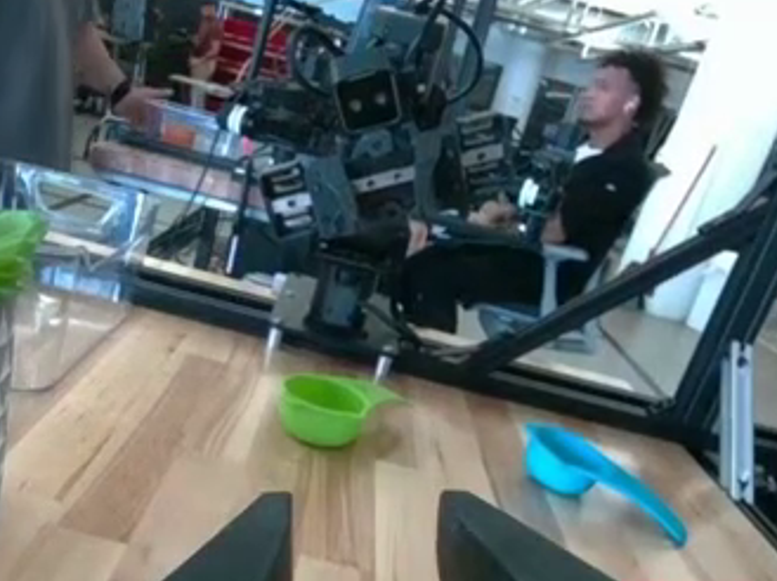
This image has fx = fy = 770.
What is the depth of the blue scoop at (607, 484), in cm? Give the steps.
Real span ≈ 12.3 cm
Opposite edges: (531, 446), (683, 522)
Span in the image = √((683 − 531)² + (522 − 446)²) = 170 px
Distance = focal length × real span / span in the image = 770 × 12.3 / 170 = 55.7 cm
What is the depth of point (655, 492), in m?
0.625
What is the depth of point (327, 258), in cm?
71.0
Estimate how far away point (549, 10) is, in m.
3.846
